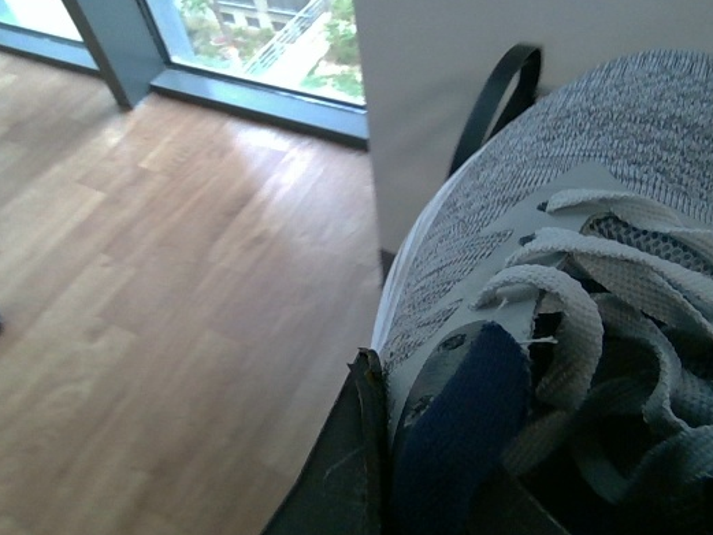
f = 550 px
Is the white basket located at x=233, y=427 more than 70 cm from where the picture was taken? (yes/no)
I don't see any white basket in this image.
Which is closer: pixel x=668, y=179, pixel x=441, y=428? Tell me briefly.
Looks like pixel x=441, y=428.
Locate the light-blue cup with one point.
The camera can't see the light-blue cup from here.
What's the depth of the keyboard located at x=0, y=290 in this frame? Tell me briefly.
I can't answer that: there isn't a keyboard in the photo.
